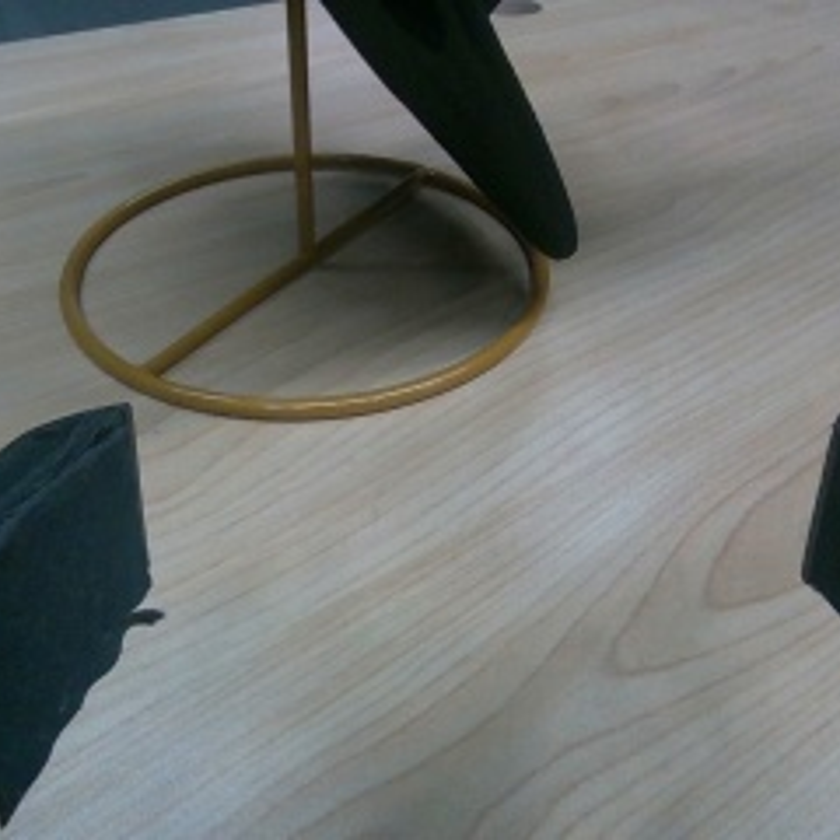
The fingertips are 5.4 cm off the table.
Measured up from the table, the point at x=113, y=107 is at 0.0 cm.
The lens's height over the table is 13.6 cm.
